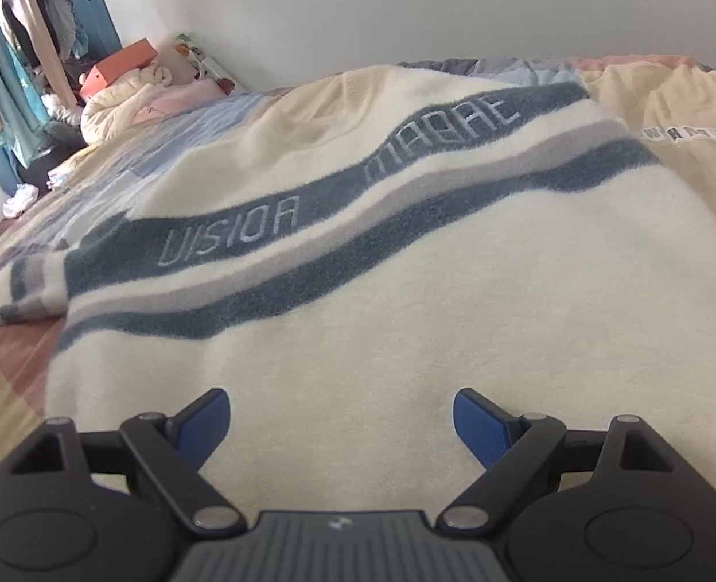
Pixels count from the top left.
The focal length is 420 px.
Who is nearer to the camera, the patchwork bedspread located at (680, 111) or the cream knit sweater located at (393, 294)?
the cream knit sweater
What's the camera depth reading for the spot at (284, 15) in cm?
149.6 cm
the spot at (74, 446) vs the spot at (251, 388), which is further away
the spot at (251, 388)
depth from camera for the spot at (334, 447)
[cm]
17.2 cm
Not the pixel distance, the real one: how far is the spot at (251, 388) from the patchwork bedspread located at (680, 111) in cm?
50.1 cm
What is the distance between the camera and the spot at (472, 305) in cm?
18.8 cm
